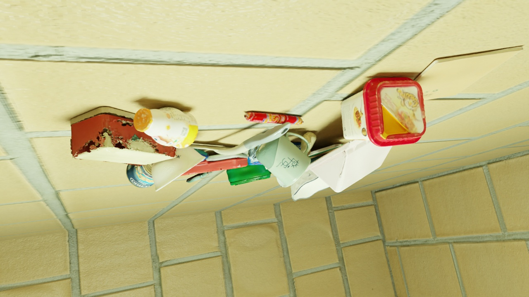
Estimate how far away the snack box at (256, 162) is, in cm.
106.0
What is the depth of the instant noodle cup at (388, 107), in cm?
68.3
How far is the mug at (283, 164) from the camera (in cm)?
87.3
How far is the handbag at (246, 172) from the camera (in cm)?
117.8
